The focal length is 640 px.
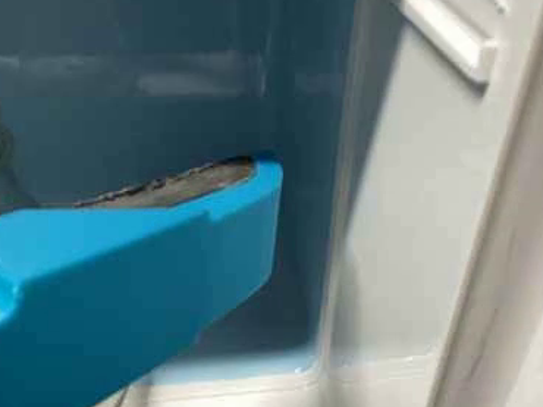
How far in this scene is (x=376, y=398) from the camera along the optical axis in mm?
181

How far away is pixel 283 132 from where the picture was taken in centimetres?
30.2

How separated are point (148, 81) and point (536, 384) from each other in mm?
240

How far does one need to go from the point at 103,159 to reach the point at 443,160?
9.50 inches

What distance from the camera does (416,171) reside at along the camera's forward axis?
141 mm

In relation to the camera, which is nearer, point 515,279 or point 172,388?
point 515,279

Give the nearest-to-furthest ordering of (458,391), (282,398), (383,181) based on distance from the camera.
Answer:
(458,391) → (383,181) → (282,398)

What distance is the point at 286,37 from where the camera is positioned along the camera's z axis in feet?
0.910

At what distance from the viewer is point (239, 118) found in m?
0.332

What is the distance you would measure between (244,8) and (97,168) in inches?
4.41

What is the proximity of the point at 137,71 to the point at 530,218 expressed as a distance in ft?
0.775

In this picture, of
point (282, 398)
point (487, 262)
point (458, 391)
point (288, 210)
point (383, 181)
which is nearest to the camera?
point (487, 262)

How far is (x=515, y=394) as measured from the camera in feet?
0.422

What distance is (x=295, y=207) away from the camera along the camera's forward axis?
0.278m

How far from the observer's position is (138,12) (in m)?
0.294

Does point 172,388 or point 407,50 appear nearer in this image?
point 407,50

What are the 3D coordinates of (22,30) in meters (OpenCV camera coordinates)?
(-0.110, -0.076, 0.290)

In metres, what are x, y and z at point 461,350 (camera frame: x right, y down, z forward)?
(0.040, 0.031, 0.132)

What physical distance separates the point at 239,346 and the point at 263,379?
0.067ft

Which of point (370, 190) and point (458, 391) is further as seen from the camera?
point (370, 190)

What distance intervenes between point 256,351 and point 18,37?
17.4 cm

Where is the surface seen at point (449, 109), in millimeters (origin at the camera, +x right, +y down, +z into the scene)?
(34, -18, 122)

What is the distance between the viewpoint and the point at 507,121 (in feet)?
0.332
